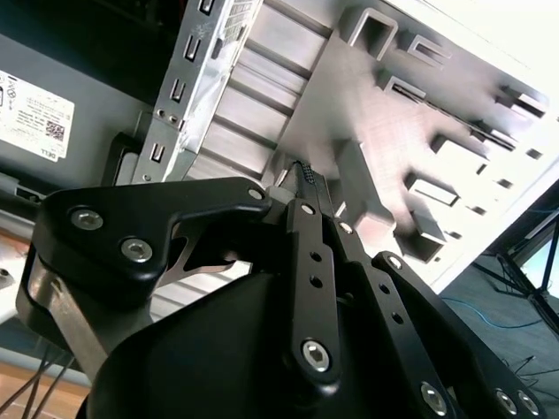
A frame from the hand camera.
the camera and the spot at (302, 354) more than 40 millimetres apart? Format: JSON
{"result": true}

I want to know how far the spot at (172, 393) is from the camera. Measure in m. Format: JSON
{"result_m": 0.056}

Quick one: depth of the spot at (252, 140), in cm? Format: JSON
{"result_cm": 36.5}

